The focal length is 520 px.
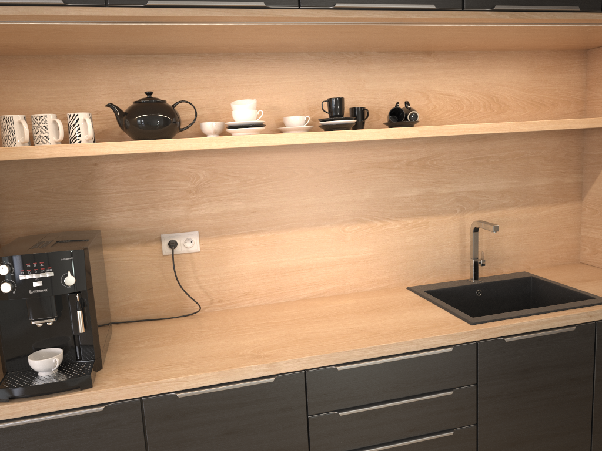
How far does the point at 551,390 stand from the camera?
6.31ft

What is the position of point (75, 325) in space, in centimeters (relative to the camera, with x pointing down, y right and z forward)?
(31, -69, 159)

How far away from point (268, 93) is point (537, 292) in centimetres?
149

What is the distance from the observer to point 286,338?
1.81m

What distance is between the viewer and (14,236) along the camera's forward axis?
1921 mm

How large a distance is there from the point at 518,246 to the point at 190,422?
68.3 inches

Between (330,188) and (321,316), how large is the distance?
0.54m

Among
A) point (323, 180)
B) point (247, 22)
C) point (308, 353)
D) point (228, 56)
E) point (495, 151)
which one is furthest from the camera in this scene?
point (495, 151)

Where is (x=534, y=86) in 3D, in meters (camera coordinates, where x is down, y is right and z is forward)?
(-0.64, 1.08, 2.40)

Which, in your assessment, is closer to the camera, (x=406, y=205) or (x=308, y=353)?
(x=308, y=353)

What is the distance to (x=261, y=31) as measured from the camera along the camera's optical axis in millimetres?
1659

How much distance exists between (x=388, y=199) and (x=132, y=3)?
1323 mm

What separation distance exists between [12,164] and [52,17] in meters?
0.74

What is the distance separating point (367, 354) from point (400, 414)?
0.26m

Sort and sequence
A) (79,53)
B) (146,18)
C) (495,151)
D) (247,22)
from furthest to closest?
(495,151) → (79,53) → (247,22) → (146,18)

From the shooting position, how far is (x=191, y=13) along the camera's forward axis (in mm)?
1418

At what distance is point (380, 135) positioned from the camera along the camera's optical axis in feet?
6.45

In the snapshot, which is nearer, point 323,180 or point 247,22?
point 247,22

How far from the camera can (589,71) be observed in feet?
8.02

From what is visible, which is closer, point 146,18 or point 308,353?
point 146,18

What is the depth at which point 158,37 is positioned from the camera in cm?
167

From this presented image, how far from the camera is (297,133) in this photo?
1.88 m

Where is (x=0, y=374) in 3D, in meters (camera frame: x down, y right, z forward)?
(0.47, -0.94, 1.64)
